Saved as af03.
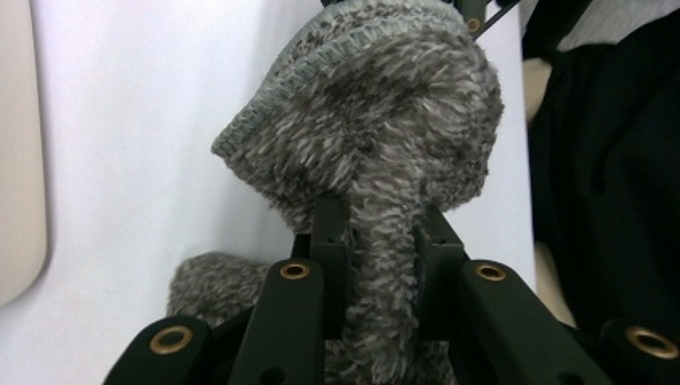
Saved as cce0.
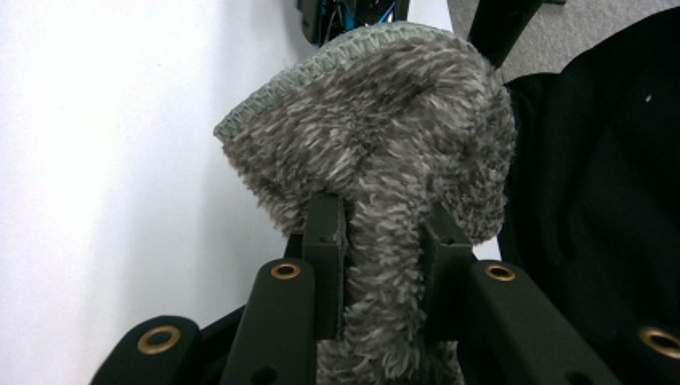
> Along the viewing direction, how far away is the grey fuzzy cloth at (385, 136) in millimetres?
90mm
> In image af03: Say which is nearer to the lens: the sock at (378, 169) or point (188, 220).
the sock at (378, 169)
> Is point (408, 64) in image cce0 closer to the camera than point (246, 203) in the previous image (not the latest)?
yes
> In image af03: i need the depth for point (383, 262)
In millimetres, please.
81mm
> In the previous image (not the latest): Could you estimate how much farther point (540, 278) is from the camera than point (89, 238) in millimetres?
102mm
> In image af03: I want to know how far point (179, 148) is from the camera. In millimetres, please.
235mm
